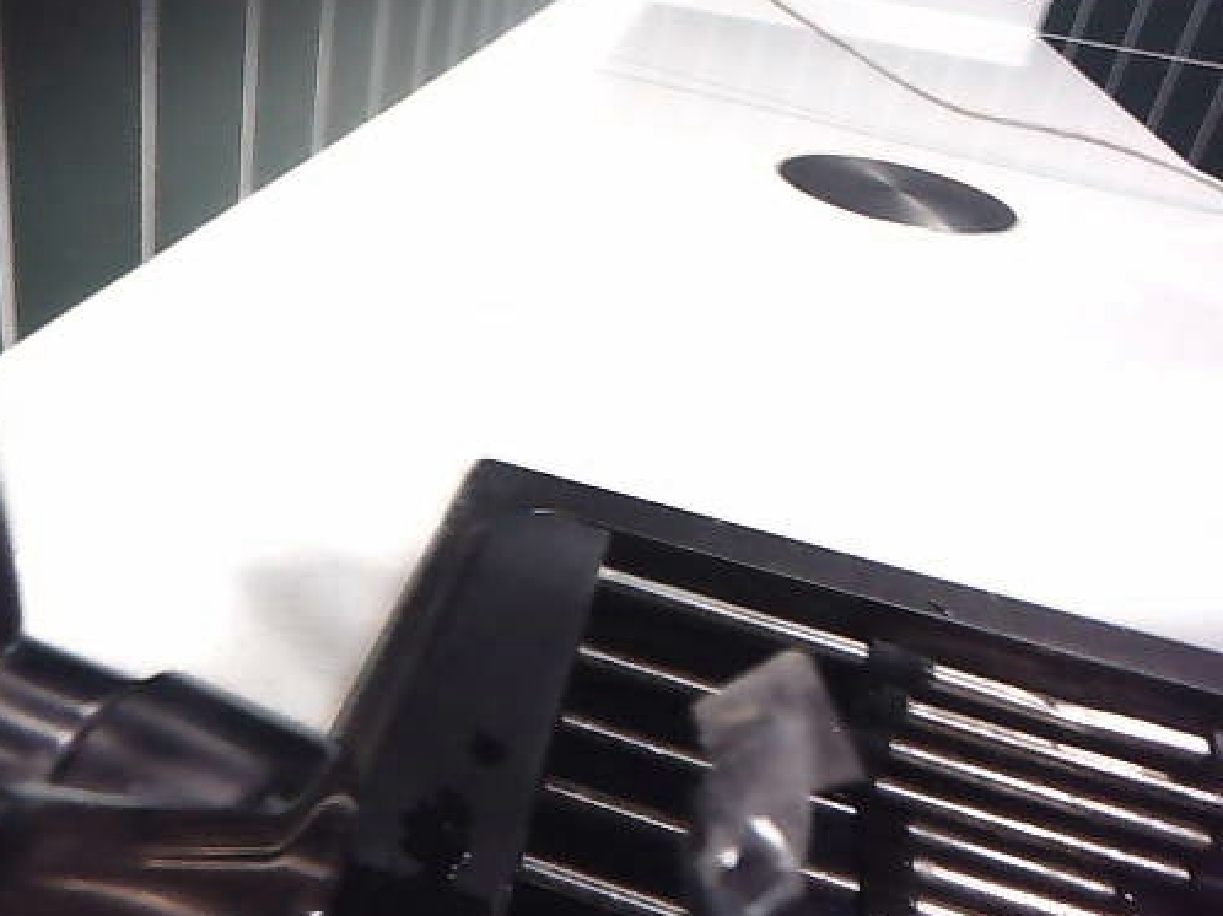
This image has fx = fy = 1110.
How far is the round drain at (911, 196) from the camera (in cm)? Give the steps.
True size: about 16.4 cm
Endpoints: (782, 164), (1013, 222)
Size in pixels = sqrt((1013 - 782)^2 + (222 - 164)^2) = 238 px
Depth = focal length * true size / size in pixels = 1110 * 16.4 / 238 = 76.5 cm
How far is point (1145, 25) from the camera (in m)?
1.642
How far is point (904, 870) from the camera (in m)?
0.351
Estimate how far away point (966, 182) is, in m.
0.860
